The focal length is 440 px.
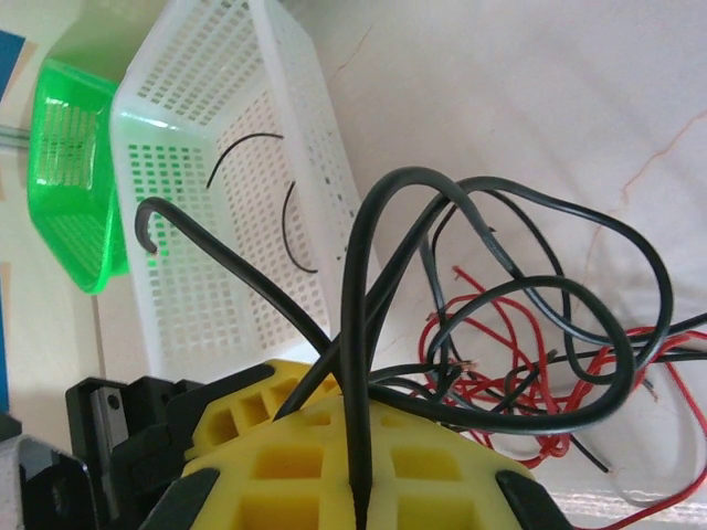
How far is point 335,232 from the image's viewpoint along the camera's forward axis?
292 millimetres

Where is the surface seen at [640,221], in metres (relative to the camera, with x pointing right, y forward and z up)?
(0.162, 0.241, 0.025)

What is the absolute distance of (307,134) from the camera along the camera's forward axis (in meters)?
0.298

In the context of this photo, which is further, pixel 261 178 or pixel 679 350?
pixel 261 178

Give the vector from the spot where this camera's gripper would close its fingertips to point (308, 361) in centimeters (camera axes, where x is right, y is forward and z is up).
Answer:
(-4.3, 32.9, -6.0)

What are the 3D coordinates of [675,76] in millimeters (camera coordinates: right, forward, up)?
(173, 230, 101)

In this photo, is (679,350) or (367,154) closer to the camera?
(679,350)

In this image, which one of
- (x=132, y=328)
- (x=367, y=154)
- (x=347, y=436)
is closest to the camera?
(x=347, y=436)

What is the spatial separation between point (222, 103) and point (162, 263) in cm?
18.8

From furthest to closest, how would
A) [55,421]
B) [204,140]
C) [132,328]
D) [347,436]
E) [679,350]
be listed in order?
1. [55,421]
2. [132,328]
3. [204,140]
4. [679,350]
5. [347,436]

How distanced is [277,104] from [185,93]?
0.760ft

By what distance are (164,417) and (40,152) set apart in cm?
74.3

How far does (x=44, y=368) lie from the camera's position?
30.19 inches

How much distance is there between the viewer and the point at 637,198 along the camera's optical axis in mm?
242

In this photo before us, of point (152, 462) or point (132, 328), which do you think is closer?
point (152, 462)

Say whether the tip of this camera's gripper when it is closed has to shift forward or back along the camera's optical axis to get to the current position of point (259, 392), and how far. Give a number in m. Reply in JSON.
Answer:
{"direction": "forward", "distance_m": 0.058}

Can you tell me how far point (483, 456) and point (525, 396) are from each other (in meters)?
0.238

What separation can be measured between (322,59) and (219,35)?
0.098 metres

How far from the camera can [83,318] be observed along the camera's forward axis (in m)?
0.834

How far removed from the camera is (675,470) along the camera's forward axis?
23.2cm

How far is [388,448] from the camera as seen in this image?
0.071 meters

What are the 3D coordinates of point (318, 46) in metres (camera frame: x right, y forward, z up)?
(-0.031, 0.404, 0.204)

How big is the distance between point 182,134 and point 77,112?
37.1cm

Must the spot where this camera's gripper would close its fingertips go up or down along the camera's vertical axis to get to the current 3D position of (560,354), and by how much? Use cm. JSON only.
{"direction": "down", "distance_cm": 2.2}

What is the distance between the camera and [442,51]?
0.321 m

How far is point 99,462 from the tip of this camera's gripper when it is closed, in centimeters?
10.7

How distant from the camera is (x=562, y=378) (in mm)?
268
